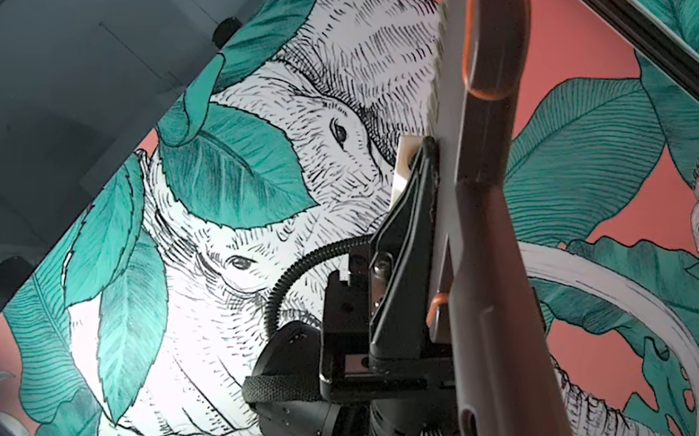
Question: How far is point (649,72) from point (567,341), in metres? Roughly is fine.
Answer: 0.40 metres.

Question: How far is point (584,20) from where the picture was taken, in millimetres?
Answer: 798 millimetres.

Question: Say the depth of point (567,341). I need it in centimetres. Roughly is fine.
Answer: 76 centimetres.

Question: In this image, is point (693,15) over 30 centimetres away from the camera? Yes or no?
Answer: Yes.

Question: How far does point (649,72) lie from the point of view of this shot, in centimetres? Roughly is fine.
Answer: 77 centimetres.

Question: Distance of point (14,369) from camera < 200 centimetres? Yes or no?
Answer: Yes.

